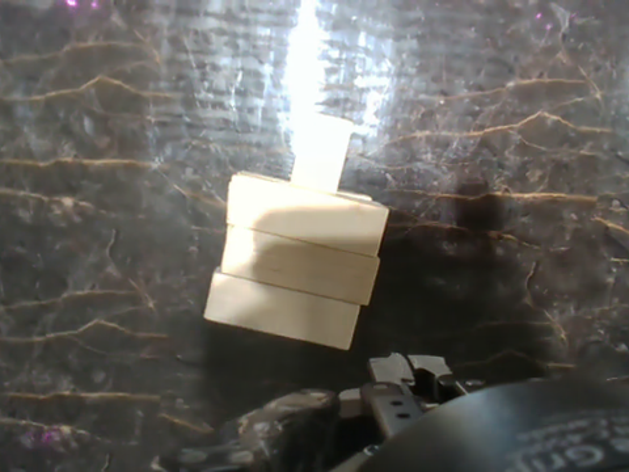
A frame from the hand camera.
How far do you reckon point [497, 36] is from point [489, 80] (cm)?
My estimate is 2.5 centimeters.

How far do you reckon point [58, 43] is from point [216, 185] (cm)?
My estimate is 12.0 centimeters.

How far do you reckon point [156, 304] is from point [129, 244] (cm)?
My estimate is 4.1 centimeters.

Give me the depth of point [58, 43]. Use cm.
The camera is 34.1 centimeters from point [58, 43].

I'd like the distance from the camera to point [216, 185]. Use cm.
Roughly 35.6 centimeters from the viewpoint.

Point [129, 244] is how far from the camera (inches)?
The depth is 14.2 inches.

